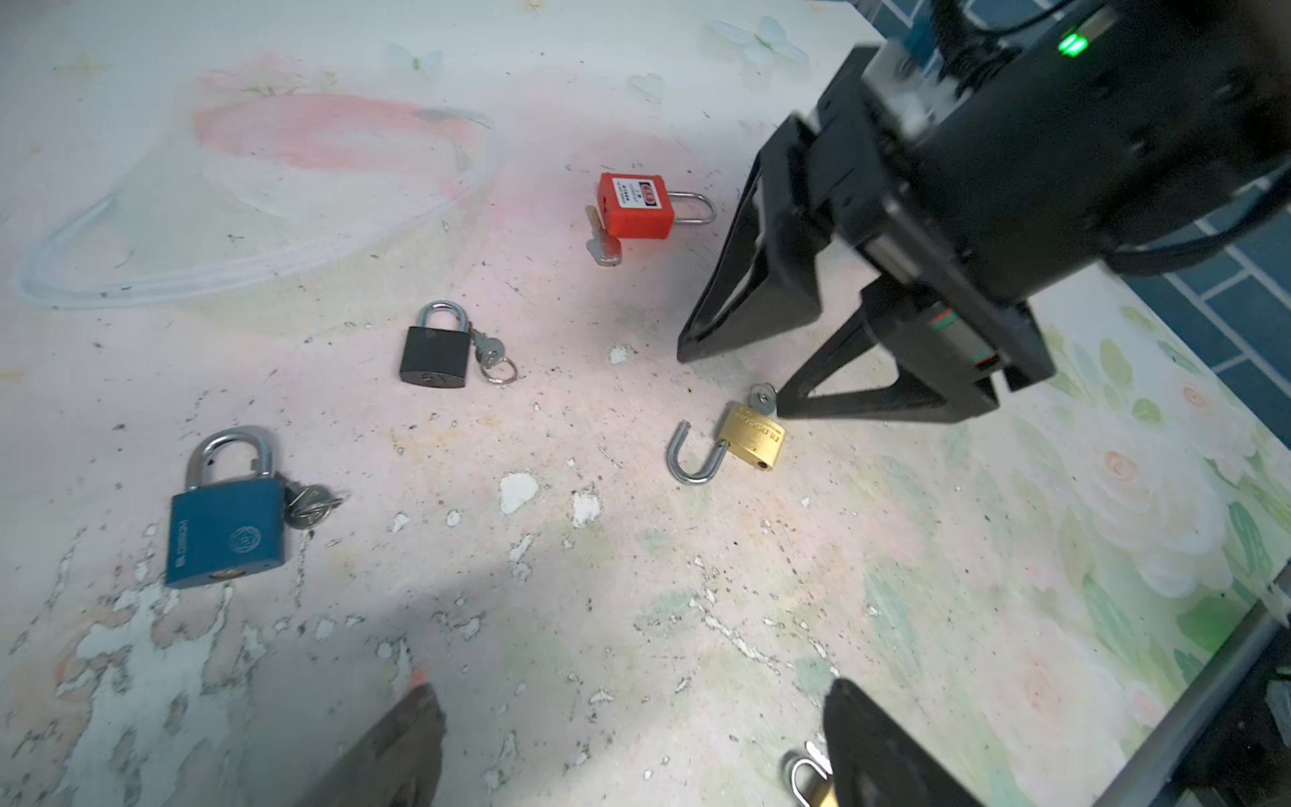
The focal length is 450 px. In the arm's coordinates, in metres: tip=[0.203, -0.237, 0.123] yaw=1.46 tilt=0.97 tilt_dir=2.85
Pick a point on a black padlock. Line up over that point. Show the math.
Black padlock: pixel (437, 351)
Spot straight below the gripper: (555, 701)
Gap right in the image ≈ -0.073 m
Gap up in the image ≈ 0.152 m
Image right, in the arm's axes = (cos(yaw), sin(yaw)) = (cos(1.46), sin(1.46)) = (0.111, 0.994)
Image up, in the arm's axes = (-sin(yaw), cos(yaw)) = (-0.994, 0.111)
Move = gap right × image right + gap up × image up = -0.073 × (0.111, 0.994) + 0.152 × (-0.994, 0.111) = (-0.159, -0.056) m
Target = tip + move = (0.203, -0.237) + (-0.159, -0.056) = (0.044, -0.293) m
Length of the move = √((-0.159)² + (-0.056)²) = 0.169 m
Lined up already (within 0.02 m)? 0.169 ≥ 0.02, so no
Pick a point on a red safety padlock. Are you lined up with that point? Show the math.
Red safety padlock: pixel (639, 214)
Spot straight below the gripper: (555, 701)
Gap right in the image ≈ 0.036 m
Gap up in the image ≈ 0.272 m
Image right, in the arm's axes = (cos(yaw), sin(yaw)) = (cos(1.46), sin(1.46)) = (0.111, 0.994)
Image up, in the arm's axes = (-sin(yaw), cos(yaw)) = (-0.994, 0.111)
Move = gap right × image right + gap up × image up = 0.036 × (0.111, 0.994) + 0.272 × (-0.994, 0.111) = (-0.266, 0.066) m
Target = tip + move = (0.203, -0.237) + (-0.266, 0.066) = (-0.063, -0.171) m
Length of the move = √((-0.266)² + 0.066²) = 0.274 m
Lined up (within 0.02 m)? 0.274 ≥ 0.02, so no
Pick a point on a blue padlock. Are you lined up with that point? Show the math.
Blue padlock: pixel (226, 519)
Spot straight below the gripper: (555, 701)
Gap right in the image ≈ -0.138 m
Gap up in the image ≈ 0.063 m
Image right, in the arm's axes = (cos(yaw), sin(yaw)) = (cos(1.46), sin(1.46)) = (0.111, 0.994)
Image up, in the arm's axes = (-sin(yaw), cos(yaw)) = (-0.994, 0.111)
Move = gap right × image right + gap up × image up = -0.138 × (0.111, 0.994) + 0.063 × (-0.994, 0.111) = (-0.078, -0.130) m
Target = tip + move = (0.203, -0.237) + (-0.078, -0.130) = (0.125, -0.367) m
Length of the move = √((-0.078)² + (-0.130)²) = 0.152 m
Lined up (within 0.02 m)? 0.152 ≥ 0.02, so no
